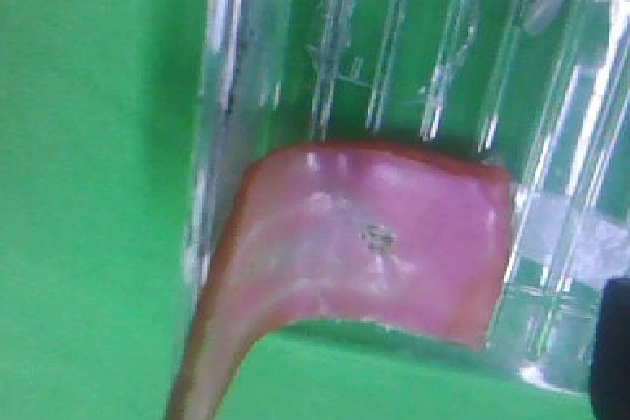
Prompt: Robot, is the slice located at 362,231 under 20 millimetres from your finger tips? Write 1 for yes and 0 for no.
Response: 0

